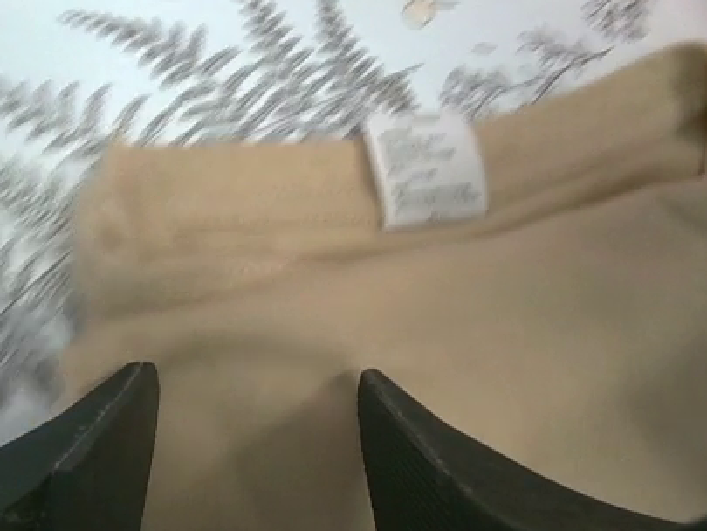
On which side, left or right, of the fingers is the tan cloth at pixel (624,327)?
right
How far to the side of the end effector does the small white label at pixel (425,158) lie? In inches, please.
1.7 in right
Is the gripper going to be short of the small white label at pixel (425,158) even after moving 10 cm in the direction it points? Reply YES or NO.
NO
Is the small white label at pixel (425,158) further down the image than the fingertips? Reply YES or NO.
NO
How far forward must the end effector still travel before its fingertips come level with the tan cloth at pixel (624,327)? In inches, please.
1.0 in
